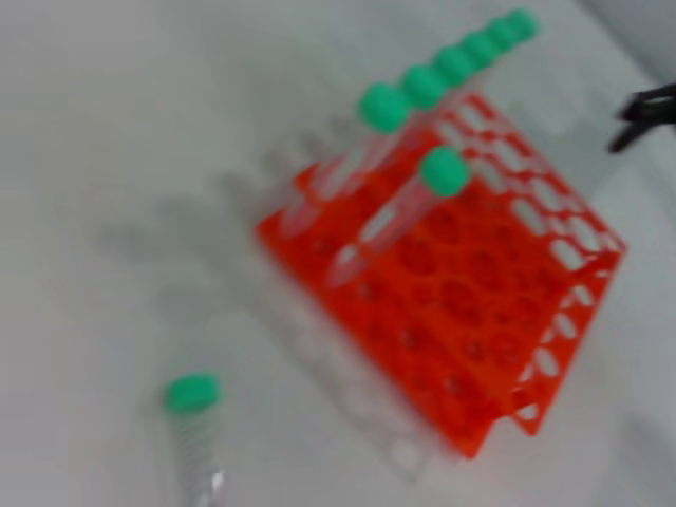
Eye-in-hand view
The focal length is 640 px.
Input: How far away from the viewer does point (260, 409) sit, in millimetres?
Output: 306
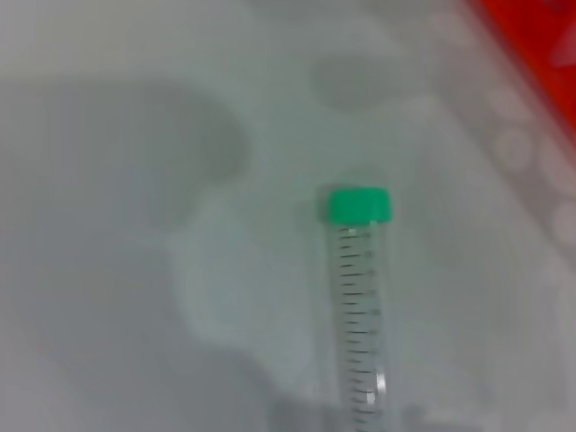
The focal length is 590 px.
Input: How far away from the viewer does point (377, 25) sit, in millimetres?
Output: 230
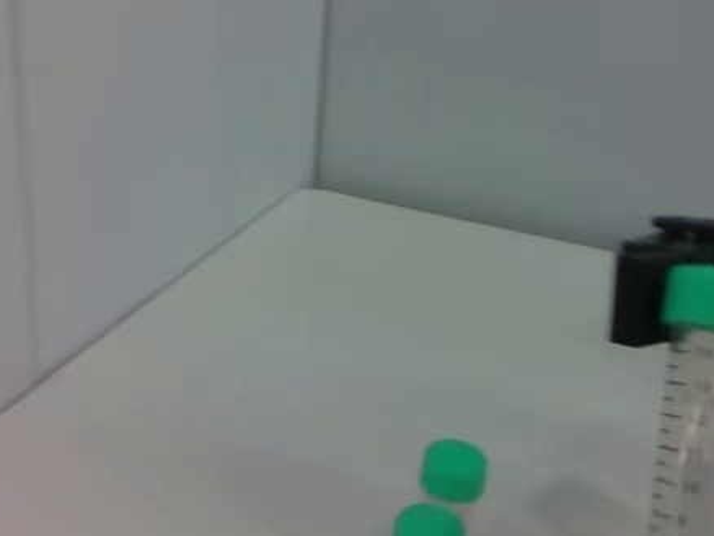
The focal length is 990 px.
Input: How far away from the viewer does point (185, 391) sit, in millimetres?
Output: 536
